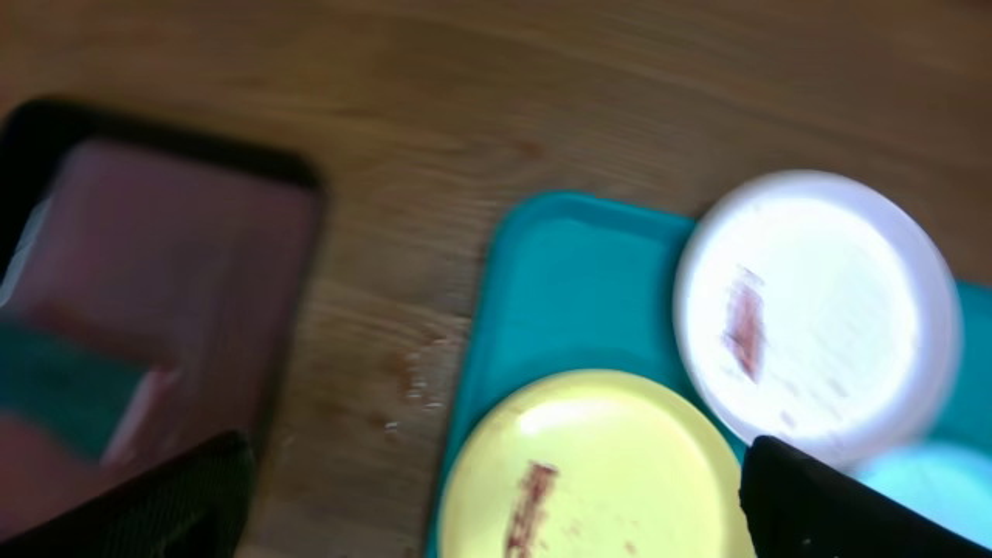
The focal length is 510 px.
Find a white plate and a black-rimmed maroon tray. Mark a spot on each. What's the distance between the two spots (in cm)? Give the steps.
White plate: pixel (814, 310), depth ≈ 33.5 cm
Black-rimmed maroon tray: pixel (171, 265), depth ≈ 31.1 cm
Offset across the image ≈ 41.7 cm
Depth offset = 33.5 - 31.1 = 2.4 cm
Straight-line distance = √(offset across the image² + depth offset²) = √(41.7² + 2.4²) = 41.8 cm
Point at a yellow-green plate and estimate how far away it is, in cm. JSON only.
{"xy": [597, 464], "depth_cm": 31.2}
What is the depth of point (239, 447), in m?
0.091
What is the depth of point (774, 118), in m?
0.377
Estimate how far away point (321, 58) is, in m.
0.352
